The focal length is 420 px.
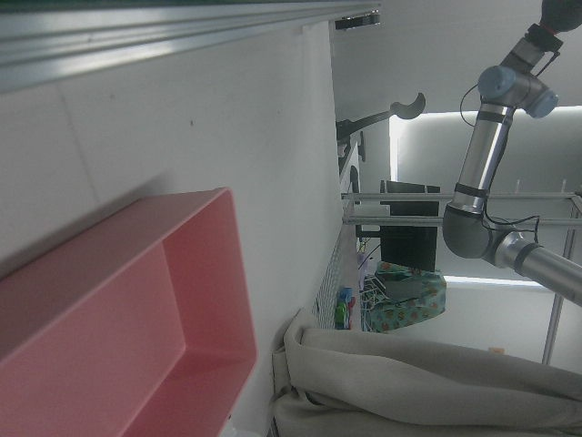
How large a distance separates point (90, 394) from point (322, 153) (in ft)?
3.42

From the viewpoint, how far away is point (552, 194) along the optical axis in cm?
169.1

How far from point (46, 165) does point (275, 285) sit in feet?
2.04

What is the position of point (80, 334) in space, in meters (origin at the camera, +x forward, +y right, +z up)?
(0.391, -0.198, -0.110)

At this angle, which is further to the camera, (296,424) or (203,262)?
(296,424)

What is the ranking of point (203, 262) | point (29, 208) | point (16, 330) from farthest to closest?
point (203, 262) > point (29, 208) > point (16, 330)

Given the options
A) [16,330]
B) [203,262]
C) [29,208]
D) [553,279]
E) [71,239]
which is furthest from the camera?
[553,279]

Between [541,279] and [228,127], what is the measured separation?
0.84 metres

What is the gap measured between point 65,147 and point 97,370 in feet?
0.71

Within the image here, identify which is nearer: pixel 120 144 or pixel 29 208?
pixel 29 208

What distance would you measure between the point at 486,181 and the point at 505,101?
0.20 m

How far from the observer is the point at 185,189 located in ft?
1.85

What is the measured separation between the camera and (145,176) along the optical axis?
1.574ft

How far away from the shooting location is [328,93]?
1.42 meters

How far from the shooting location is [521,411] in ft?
2.64

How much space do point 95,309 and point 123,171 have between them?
14.3 centimetres

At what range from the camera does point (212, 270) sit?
1.661 feet

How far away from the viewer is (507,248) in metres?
1.08

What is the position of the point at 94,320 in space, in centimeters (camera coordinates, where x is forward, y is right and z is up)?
(40.7, -19.3, -10.0)

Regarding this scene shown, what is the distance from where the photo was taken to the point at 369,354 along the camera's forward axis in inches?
36.22

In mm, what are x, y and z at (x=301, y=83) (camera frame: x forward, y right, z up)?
(1094, 22, 348)

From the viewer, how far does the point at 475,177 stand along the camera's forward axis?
1.05 metres

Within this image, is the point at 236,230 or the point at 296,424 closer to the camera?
the point at 236,230
